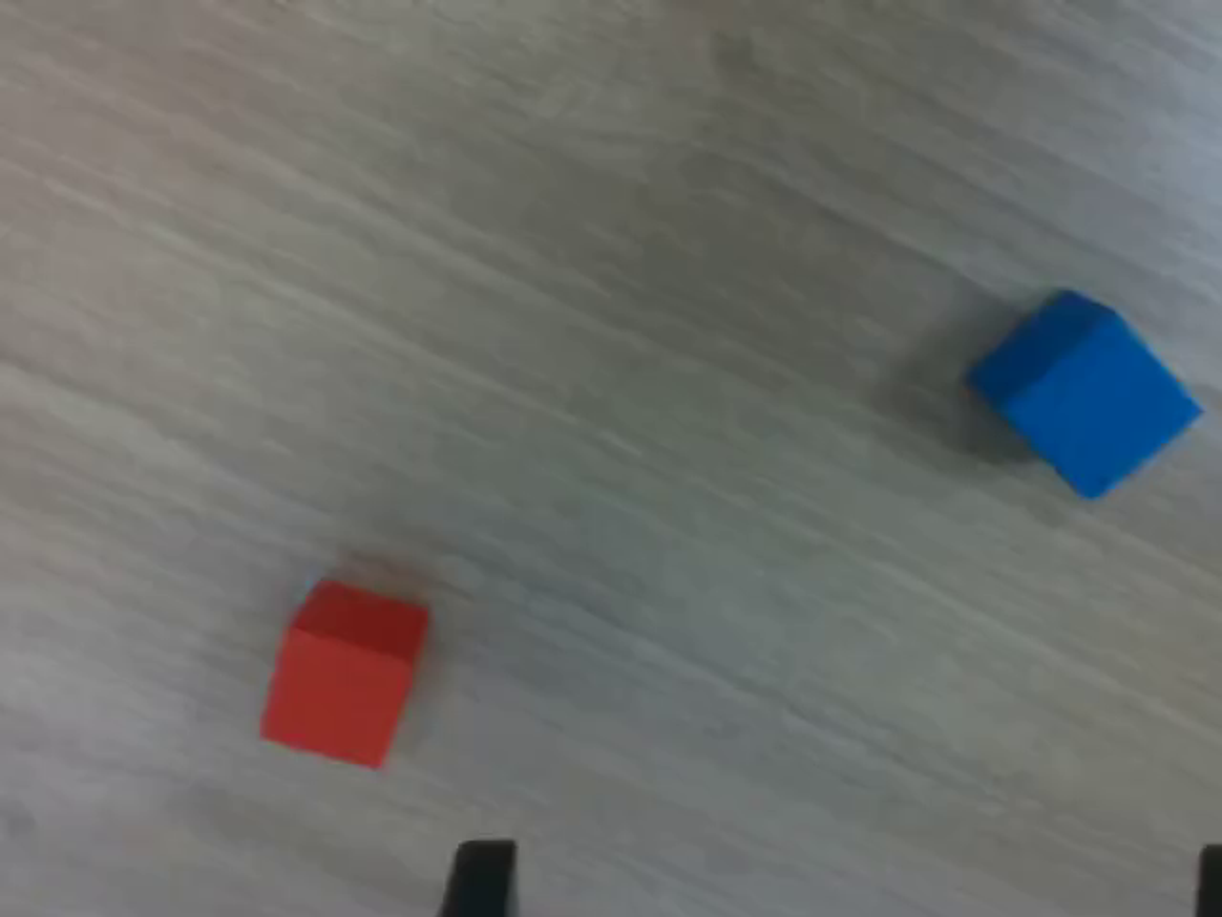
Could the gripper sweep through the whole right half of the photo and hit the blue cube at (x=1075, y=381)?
yes
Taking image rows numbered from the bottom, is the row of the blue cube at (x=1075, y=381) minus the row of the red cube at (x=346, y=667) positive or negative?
positive
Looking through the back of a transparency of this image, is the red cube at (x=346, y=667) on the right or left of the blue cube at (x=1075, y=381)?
right
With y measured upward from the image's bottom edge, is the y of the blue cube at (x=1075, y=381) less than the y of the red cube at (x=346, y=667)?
no
